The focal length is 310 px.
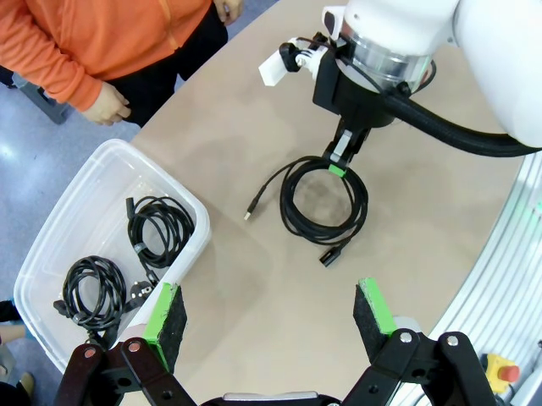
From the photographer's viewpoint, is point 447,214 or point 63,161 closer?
point 447,214

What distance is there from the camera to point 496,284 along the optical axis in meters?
0.544

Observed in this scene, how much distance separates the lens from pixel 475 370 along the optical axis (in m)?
0.072

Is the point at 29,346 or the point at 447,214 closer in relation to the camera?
the point at 447,214

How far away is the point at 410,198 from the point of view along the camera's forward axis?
1.494ft

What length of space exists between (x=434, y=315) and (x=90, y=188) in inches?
22.27

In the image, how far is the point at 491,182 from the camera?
44.7 centimetres

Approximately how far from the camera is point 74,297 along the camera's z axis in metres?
0.438

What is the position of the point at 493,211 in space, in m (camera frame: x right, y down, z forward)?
(0.389, 0.005, 0.437)

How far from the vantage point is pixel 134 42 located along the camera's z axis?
49.8 cm

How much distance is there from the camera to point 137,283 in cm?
41.0

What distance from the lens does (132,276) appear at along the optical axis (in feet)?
1.497

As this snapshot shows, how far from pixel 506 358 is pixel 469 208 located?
42.4 centimetres

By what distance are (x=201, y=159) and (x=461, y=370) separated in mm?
476

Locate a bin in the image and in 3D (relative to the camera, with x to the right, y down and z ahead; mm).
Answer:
(102, 181), at (-258, -42, 424)

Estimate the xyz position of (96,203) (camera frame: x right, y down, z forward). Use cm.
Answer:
(-27.8, -0.9, 43.9)

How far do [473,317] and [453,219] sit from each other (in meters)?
0.279

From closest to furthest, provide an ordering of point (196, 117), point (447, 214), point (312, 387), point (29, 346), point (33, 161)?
point (312, 387)
point (447, 214)
point (196, 117)
point (29, 346)
point (33, 161)
